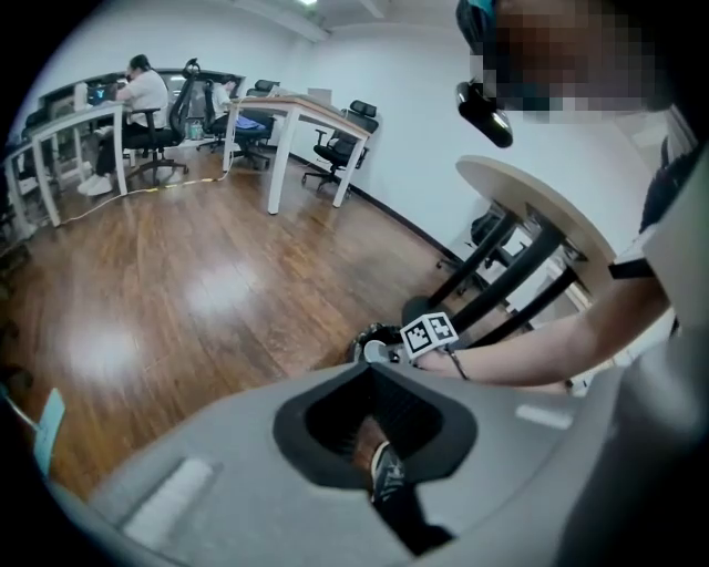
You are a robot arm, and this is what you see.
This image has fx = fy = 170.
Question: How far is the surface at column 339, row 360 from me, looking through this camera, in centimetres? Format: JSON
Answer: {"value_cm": 55.6}

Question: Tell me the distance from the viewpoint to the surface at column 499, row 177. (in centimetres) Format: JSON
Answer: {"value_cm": 30.9}

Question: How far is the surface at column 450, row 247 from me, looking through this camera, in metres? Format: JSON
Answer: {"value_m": 1.742}

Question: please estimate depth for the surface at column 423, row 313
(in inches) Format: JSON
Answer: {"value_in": 34.9}

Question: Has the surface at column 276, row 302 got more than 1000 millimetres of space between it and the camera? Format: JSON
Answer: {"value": false}

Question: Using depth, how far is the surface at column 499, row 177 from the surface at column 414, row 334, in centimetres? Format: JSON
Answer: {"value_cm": 44.6}

